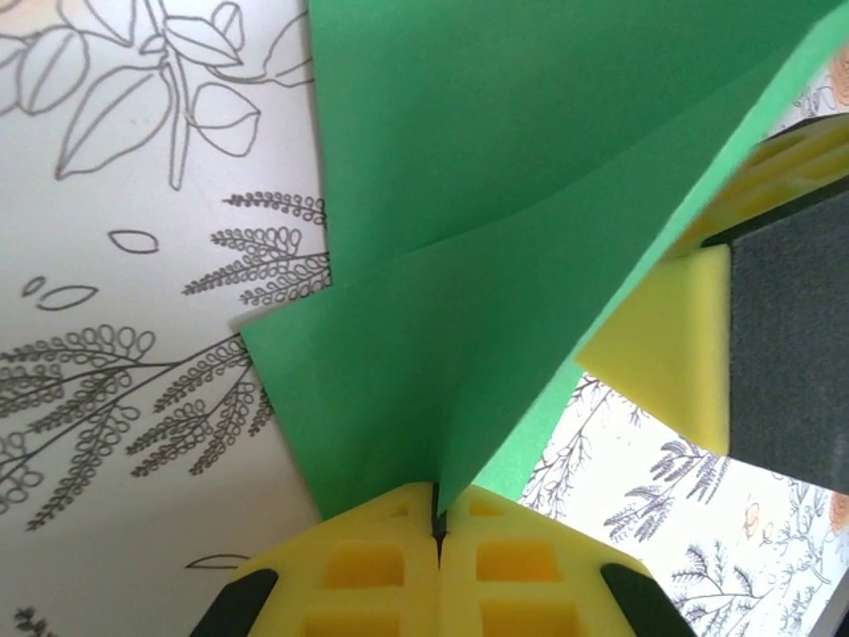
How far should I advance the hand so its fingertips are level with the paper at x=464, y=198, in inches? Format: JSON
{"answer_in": 0.8}
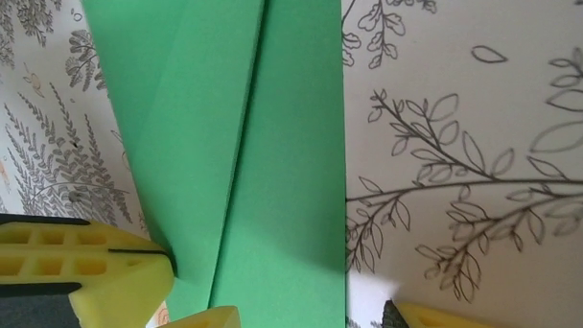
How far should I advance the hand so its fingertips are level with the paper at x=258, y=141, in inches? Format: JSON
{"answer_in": 1.0}
